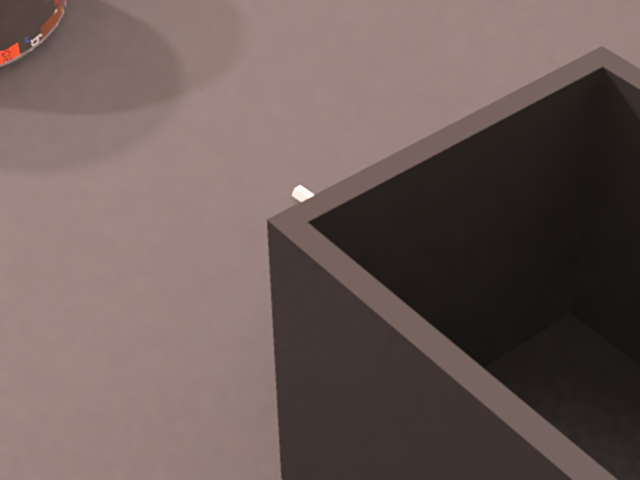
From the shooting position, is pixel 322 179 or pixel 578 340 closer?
pixel 578 340

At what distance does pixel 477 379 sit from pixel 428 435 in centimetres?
2.2

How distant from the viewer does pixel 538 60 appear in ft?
1.569

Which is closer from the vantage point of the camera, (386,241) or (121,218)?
(386,241)

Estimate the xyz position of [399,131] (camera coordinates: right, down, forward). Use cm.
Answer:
(2.4, -3.2, 45.2)

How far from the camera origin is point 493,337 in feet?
1.216

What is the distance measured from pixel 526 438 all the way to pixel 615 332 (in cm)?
12.6

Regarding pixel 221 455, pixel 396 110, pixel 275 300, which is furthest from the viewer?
pixel 396 110

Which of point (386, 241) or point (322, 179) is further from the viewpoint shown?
point (322, 179)

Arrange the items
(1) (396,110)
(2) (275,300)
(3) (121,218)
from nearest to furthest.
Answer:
(2) (275,300) < (3) (121,218) < (1) (396,110)

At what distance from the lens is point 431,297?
344mm

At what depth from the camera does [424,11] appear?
0.500m

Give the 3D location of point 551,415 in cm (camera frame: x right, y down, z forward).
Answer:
(5.5, 4.2, 36.4)

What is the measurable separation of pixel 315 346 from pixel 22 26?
0.208 meters

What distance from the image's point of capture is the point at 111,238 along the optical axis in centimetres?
41.9

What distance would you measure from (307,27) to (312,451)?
199 mm

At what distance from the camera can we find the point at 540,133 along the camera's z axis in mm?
336

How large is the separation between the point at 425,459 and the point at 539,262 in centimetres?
9.0

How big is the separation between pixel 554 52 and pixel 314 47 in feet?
0.250

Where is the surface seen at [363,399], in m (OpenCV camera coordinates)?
(0.009, 0.032, 0.301)

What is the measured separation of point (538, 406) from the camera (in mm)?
366

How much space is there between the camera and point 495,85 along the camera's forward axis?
0.469 metres

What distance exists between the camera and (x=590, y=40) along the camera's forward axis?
0.486m
